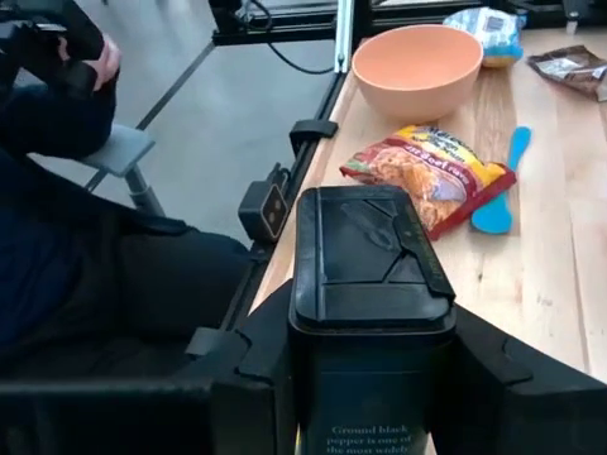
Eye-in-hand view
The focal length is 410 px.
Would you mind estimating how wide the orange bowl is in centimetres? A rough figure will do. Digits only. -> 14
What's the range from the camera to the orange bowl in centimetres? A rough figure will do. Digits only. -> 52
